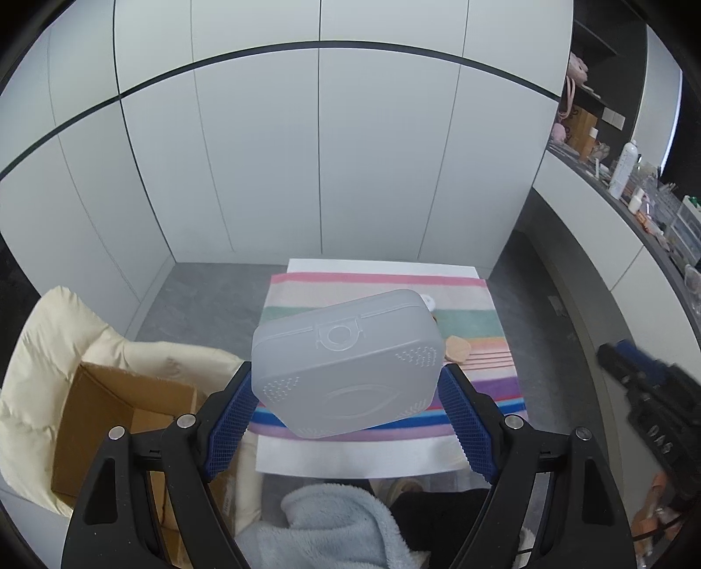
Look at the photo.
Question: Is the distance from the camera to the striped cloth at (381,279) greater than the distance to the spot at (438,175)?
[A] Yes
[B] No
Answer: [B] No

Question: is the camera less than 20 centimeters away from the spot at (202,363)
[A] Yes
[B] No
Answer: [B] No

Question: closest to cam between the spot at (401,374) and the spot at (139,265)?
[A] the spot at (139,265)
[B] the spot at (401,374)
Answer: [B] the spot at (401,374)

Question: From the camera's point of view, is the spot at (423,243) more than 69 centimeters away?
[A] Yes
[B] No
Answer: [A] Yes

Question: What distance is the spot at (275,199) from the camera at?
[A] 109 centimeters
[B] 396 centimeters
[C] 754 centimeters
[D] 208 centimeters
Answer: [A] 109 centimeters

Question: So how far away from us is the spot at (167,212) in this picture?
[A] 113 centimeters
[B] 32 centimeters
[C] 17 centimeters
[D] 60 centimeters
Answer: [A] 113 centimeters

